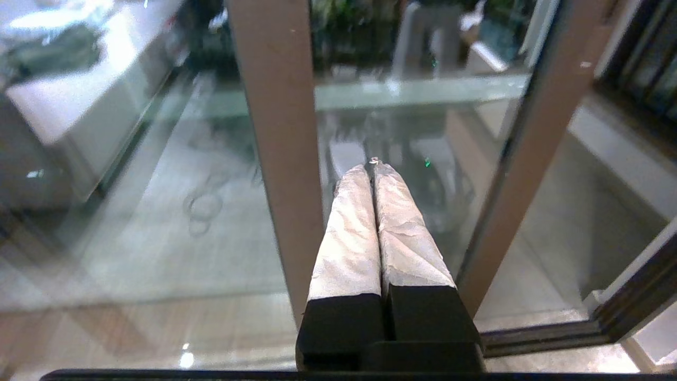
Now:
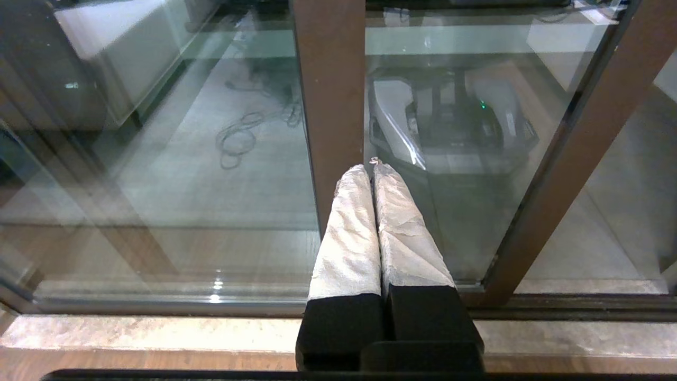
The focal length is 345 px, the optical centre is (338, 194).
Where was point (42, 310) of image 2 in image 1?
out of view
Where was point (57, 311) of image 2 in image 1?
out of view
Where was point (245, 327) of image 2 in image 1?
out of view
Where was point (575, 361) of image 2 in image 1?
out of view
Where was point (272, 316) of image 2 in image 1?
out of view
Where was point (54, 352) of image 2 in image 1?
out of view
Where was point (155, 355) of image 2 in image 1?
out of view
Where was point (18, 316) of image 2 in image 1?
out of view
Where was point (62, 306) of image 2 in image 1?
out of view
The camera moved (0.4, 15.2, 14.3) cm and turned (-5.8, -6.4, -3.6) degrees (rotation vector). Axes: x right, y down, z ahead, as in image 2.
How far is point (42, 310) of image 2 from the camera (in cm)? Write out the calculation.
Match in image 1: out of view, so can't triangulate
Depth: about 104.6 cm
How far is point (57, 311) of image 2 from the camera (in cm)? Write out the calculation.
Match in image 1: out of view, so can't triangulate
Depth: about 105.0 cm
